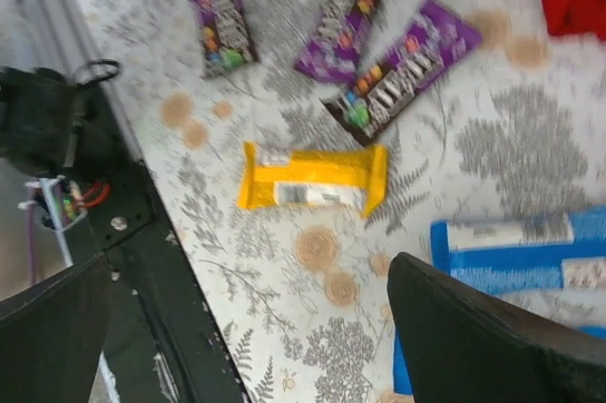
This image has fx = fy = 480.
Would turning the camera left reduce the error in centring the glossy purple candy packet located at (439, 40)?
no
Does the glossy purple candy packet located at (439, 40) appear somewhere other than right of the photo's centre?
no
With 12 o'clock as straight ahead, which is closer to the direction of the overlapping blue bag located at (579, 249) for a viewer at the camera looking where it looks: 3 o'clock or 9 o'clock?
3 o'clock
